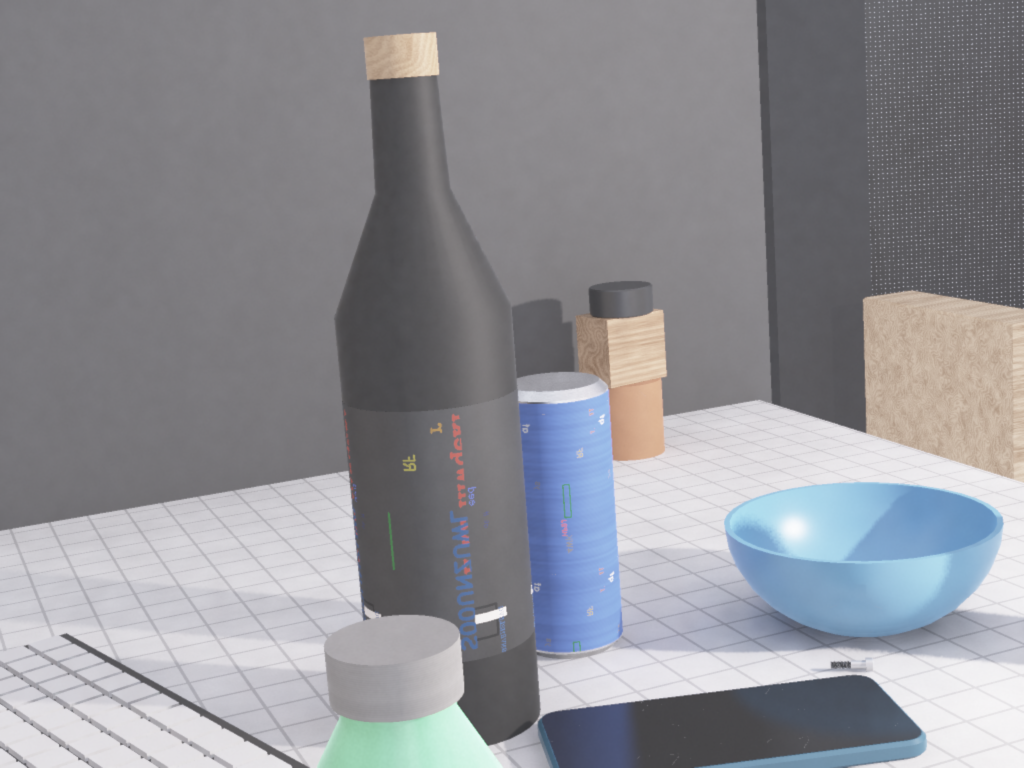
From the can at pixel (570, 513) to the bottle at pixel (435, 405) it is 13.1 cm.
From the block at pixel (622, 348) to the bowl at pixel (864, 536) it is 31.2 cm.
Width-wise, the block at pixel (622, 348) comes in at 6.3 cm.
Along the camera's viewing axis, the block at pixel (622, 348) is 110.5 cm out.
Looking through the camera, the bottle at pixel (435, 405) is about 63.3 cm away.
